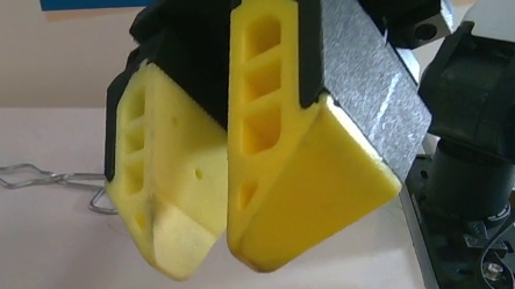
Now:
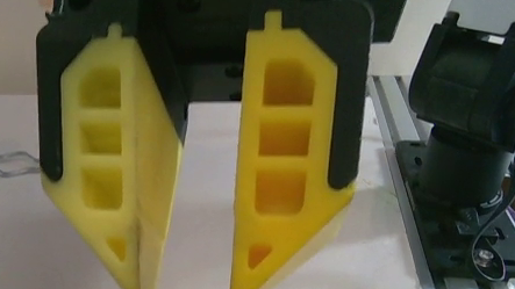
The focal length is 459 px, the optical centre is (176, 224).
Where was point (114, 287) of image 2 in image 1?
out of view
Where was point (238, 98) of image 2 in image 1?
moved
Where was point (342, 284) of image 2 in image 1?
out of view
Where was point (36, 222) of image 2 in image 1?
[41, 233]
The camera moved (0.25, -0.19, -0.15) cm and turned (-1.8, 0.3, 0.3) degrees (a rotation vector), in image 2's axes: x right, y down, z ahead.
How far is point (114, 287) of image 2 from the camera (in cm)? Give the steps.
Match in image 1: out of view, so can't triangulate
Estimated depth ~ 35.8 cm
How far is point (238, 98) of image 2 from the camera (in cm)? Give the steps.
Match in image 1: it moved, so can't triangulate
Estimated depth ~ 15.6 cm
